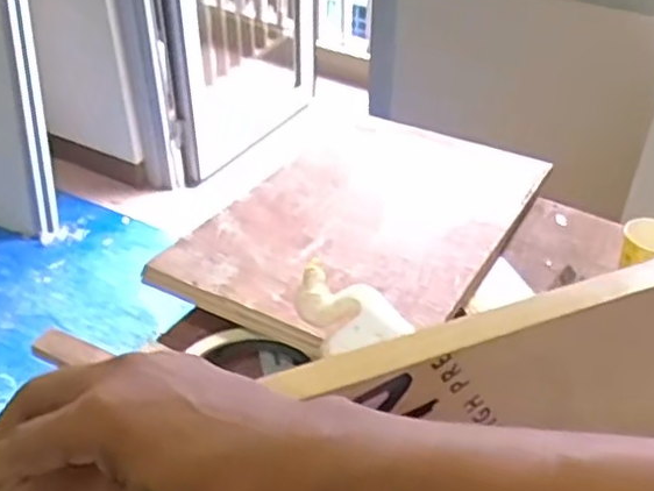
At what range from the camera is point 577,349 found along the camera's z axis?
1.486ft

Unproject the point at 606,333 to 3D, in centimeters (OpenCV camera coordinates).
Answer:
(17.3, 5.4, 45.5)

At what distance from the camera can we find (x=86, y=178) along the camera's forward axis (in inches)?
100.20

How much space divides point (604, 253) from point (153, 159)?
1759mm

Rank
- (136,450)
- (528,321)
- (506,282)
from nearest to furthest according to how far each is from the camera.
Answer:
(136,450) → (528,321) → (506,282)

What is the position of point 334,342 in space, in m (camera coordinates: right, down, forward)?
(0.008, 0.104, 0.798)

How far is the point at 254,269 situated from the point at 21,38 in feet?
4.746

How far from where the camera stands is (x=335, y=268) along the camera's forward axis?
0.946 meters

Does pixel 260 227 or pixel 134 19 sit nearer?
pixel 260 227

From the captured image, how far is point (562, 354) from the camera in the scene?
0.451 metres

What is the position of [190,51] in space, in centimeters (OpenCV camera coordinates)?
(-48.1, -68.3, 261.9)

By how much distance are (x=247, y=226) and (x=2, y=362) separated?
120.6cm

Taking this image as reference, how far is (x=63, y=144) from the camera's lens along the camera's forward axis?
2.518 meters

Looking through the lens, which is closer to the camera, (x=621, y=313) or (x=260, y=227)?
(x=621, y=313)

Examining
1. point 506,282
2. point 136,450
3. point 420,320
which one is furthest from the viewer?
point 506,282

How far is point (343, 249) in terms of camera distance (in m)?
0.981

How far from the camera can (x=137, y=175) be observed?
255.3 cm

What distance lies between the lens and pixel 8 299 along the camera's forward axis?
82.63 inches

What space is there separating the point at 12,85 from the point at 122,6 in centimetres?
40.5

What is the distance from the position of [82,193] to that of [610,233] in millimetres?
1903

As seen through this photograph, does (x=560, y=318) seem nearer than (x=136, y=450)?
No

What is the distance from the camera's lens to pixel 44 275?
2.183 m

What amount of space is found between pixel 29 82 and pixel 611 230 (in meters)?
1.666
